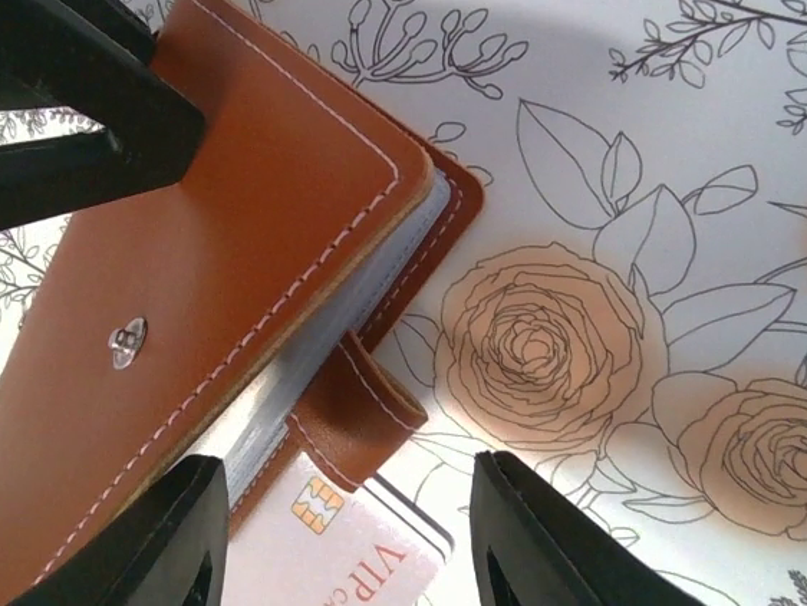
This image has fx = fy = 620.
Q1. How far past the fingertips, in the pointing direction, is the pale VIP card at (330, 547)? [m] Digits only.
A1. 0.024

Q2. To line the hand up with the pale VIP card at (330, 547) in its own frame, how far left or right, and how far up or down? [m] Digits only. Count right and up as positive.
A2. -0.006, -0.042

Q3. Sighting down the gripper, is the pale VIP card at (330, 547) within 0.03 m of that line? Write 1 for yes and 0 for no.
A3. 0

